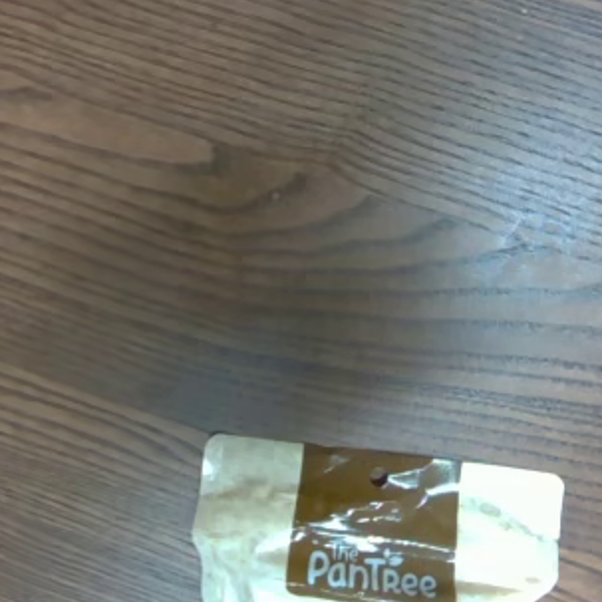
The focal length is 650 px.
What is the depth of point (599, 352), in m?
0.27
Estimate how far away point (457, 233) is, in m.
0.26
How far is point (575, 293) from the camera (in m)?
0.26
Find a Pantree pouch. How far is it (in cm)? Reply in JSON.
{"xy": [378, 553], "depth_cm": 27.1}
